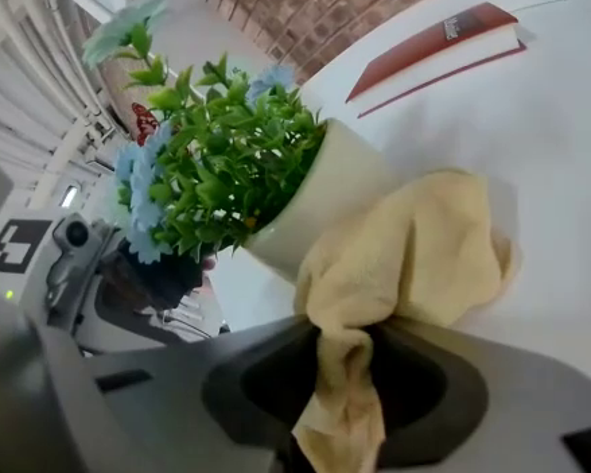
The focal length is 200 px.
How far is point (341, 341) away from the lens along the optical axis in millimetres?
88

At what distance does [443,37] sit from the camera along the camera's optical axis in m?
0.141

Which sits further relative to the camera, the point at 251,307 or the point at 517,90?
the point at 251,307

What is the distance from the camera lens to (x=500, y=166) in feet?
0.285

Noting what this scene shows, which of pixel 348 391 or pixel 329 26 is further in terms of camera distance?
pixel 329 26

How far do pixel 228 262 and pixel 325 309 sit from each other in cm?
36.4

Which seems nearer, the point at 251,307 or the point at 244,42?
the point at 251,307

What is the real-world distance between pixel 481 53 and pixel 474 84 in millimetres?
51

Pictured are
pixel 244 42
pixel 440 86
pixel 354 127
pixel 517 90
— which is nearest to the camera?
pixel 517 90

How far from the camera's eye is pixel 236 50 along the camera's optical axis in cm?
45.6

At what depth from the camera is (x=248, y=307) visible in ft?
0.881

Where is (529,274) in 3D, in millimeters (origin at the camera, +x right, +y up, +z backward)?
(110, -23, -58)

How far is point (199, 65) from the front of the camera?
42.5cm

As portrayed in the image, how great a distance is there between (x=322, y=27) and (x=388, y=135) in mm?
486

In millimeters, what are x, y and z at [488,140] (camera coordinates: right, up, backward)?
(142, 71, -99)

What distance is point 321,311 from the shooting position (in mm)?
100

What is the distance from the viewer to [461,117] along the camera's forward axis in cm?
12.6

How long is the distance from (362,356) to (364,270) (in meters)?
0.044

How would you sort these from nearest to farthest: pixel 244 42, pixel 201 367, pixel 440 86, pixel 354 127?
pixel 201 367, pixel 440 86, pixel 354 127, pixel 244 42

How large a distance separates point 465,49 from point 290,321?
1.019 feet

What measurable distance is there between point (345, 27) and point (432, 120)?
46.9cm

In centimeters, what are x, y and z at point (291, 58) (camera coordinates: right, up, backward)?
(-4.3, 58.3, -53.9)

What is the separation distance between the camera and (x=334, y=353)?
3.60 inches
